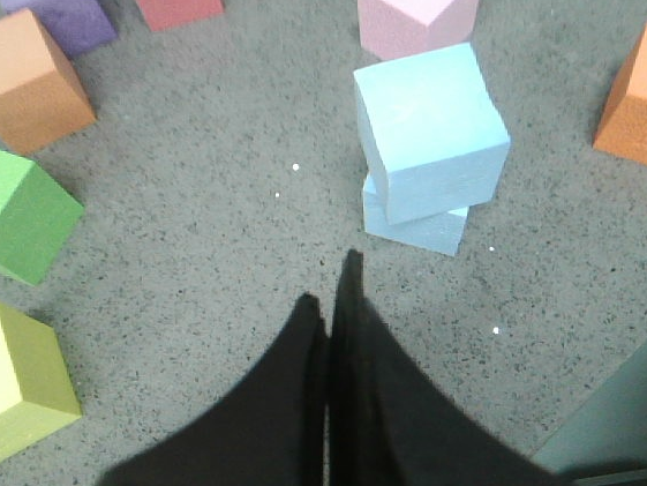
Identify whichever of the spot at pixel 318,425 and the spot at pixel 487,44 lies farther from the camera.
Comparing how far the spot at pixel 318,425 and the spot at pixel 487,44 are from the camera, the farther is the spot at pixel 487,44.
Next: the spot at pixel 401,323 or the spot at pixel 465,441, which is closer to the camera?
Out of the spot at pixel 401,323 and the spot at pixel 465,441, closest to the camera is the spot at pixel 465,441.
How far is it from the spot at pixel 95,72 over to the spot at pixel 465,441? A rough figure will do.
Going straight from the spot at pixel 95,72 to the spot at pixel 465,441 covers 45 cm.
